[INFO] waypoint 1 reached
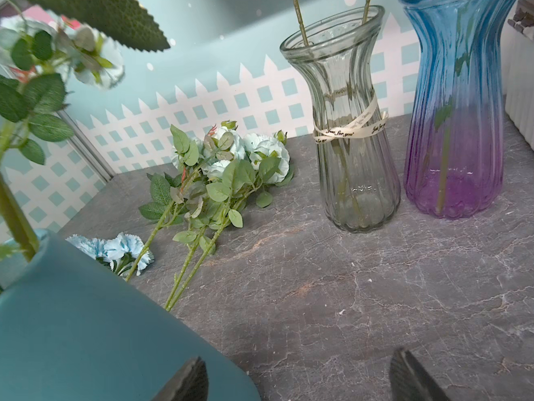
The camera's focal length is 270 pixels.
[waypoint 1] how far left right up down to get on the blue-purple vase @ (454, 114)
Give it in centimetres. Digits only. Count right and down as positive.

15.6, -5.8

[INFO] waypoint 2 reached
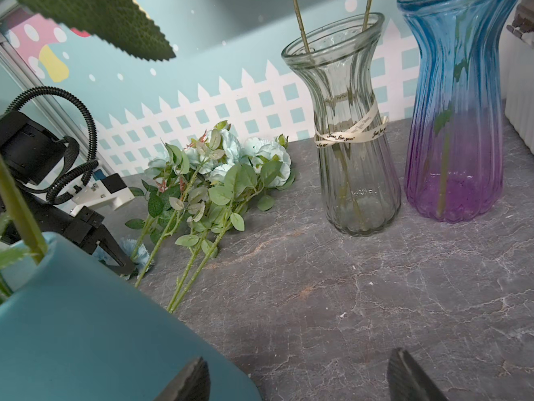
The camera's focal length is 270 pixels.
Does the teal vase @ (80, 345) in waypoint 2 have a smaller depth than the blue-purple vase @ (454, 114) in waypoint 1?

Yep

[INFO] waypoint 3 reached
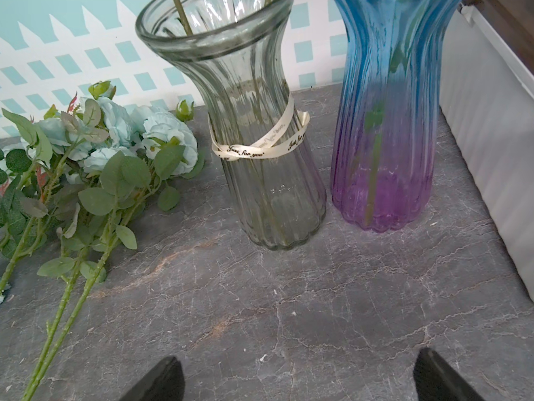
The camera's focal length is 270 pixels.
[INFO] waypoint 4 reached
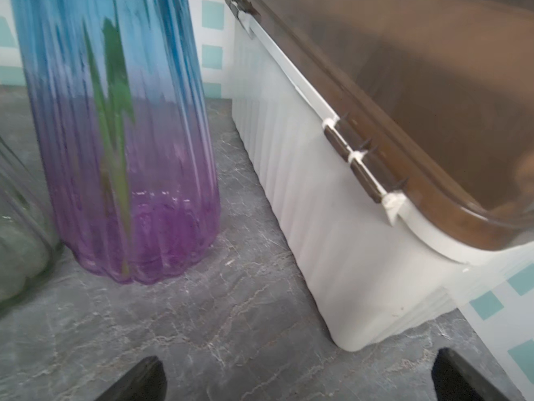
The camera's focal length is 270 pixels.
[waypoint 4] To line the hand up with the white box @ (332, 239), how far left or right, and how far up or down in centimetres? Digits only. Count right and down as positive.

2.3, -0.1

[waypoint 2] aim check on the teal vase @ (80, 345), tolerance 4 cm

Nope

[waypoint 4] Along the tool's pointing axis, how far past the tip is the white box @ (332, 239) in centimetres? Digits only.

9.0

